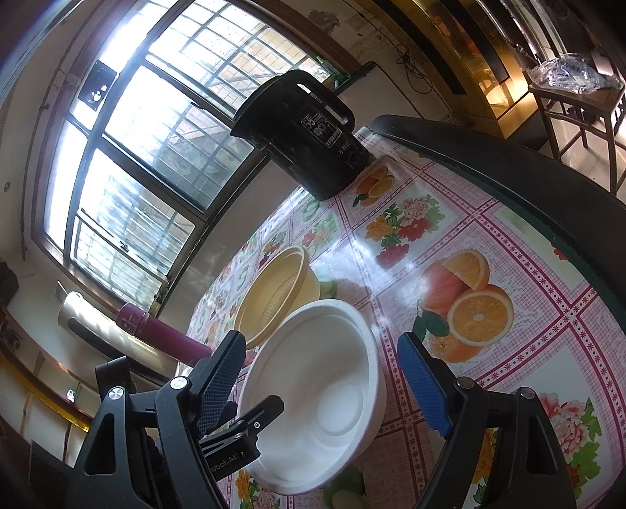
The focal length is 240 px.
**Question:** the depth at the point at <373, 273>?
[A] 68 millimetres [B] 455 millimetres [C] 242 millimetres [D] 129 millimetres
**Answer:** C

**Question:** Roughly how much farther back than the point at <319, 435> is the point at <212, 199>?
[A] 4427 millimetres [B] 1287 millimetres [C] 2387 millimetres
**Answer:** B

**Question:** Is the point at <287, 384> or is the point at <138, 374> the farther one from the camera?
[A] the point at <138, 374> [B] the point at <287, 384>
**Answer:** A

**Question:** How far off is the point at <171, 239> from whoever took this picture?
[A] 3456 millimetres [B] 2320 millimetres [C] 1558 millimetres [D] 1046 millimetres
**Answer:** C

**Question:** What is the depth value of the point at <473, 224>?
[A] 116 millimetres [B] 174 millimetres [C] 262 millimetres
**Answer:** B

**Question:** In the actual world, the point at <287, 384> is how far from the point at <171, 239>?
[A] 3100 millimetres [B] 5457 millimetres [C] 9607 millimetres [D] 1761 millimetres
**Answer:** D

**Question:** dist the point at <473, 224> to the point at <373, 273>?
[A] 206 millimetres [B] 111 millimetres
**Answer:** B

**Question:** How much distance lies between the point at <212, 199> and the point at <319, 435>, point to point?
[A] 1596 millimetres [B] 2404 millimetres
**Answer:** A

